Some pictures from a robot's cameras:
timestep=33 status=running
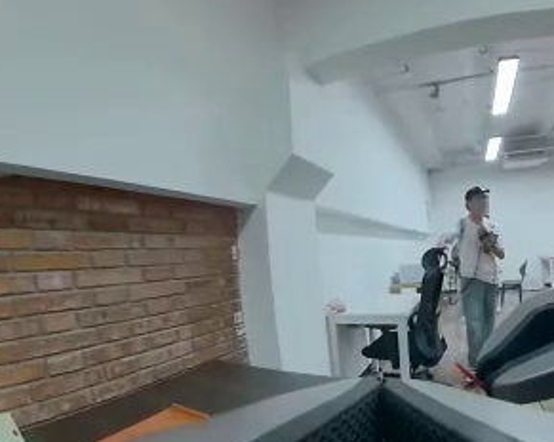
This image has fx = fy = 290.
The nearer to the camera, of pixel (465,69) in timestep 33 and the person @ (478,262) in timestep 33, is the person @ (478,262) in timestep 33.
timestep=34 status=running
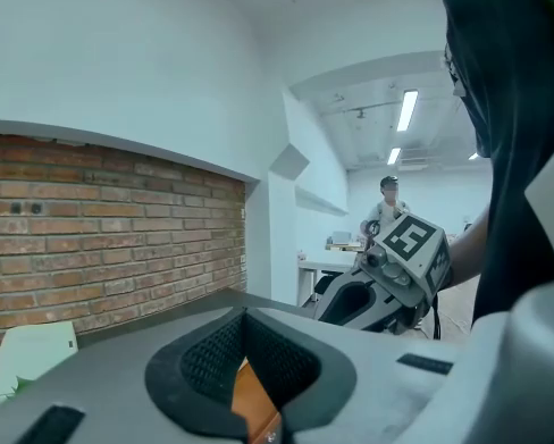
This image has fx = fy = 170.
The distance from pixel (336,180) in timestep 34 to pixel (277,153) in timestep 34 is 3.1m.
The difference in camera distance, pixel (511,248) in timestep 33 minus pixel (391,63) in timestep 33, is 2.8m.
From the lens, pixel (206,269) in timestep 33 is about 1.3m away.
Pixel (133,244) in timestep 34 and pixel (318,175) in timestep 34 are 2.4m apart.
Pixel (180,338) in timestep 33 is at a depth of 1.1m.
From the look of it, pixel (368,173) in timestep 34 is 5.3m from the camera.
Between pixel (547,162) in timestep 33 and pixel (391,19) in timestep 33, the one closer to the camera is pixel (391,19) in timestep 33.
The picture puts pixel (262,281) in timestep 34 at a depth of 1.1m.
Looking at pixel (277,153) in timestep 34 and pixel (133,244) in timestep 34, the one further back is pixel (277,153) in timestep 34.
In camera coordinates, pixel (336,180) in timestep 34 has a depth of 3.8m.
